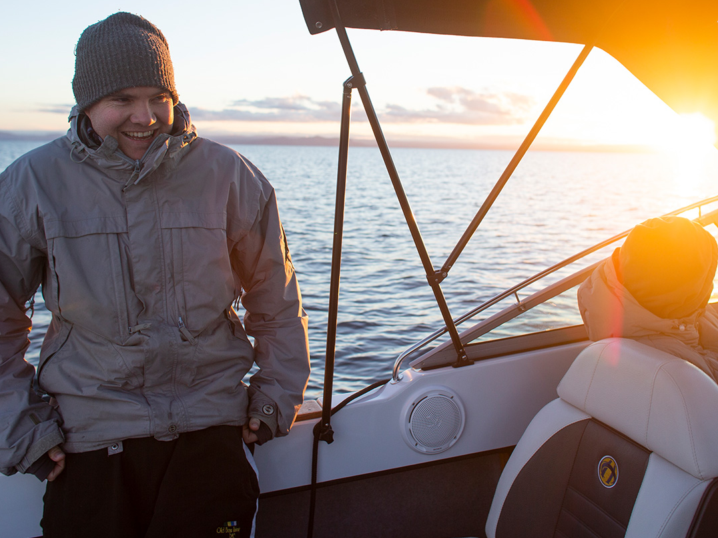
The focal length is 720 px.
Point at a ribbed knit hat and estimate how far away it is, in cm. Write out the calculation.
Pixel: (120, 59)
Edges: (71, 81), (167, 44)
Size in pixels = √((167 - 71)² + (81 - 44)²) = 103 px
True size ≈ 18.0 cm
Depth = focal length × true size / size in pixels = 720 × 18.0 / 103 = 125.8 cm
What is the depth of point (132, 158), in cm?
130.4
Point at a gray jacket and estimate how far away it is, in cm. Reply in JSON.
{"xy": [125, 299], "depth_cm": 125.1}
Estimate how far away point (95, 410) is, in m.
1.257
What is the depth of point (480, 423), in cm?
178.9
